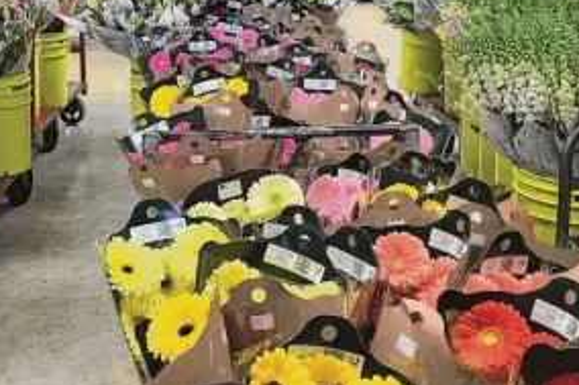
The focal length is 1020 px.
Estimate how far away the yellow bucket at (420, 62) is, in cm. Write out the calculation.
Opposite edges: (419, 30), (419, 95)
Real span ≈ 30.4 cm
Span in the image = 95 - 30 = 65 px
Depth = focal length · real span / span in the image = 1020 · 30.4 / 65 = 477.0 cm
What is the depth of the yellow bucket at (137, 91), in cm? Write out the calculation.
Opposite edges: (135, 62), (135, 117)
Real span ≈ 23.0 cm
Span in the image = 117 - 62 = 55 px
Depth = focal length · real span / span in the image = 1020 · 23.0 / 55 = 426.5 cm
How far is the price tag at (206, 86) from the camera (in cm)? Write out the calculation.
Opposite edges: (192, 91), (225, 81)
Real span ≈ 10.3 cm
Span in the image = √((225 - 192)² + (91 - 81)²) = 34 px
Depth = focal length · real span / span in the image = 1020 · 10.3 / 34 = 309.0 cm
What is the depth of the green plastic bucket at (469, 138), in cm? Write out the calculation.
Opposite edges: (469, 101), (469, 176)
Real span ≈ 27.1 cm
Span in the image = 176 - 101 = 75 px
Depth = focal length · real span / span in the image = 1020 · 27.1 / 75 = 368.6 cm
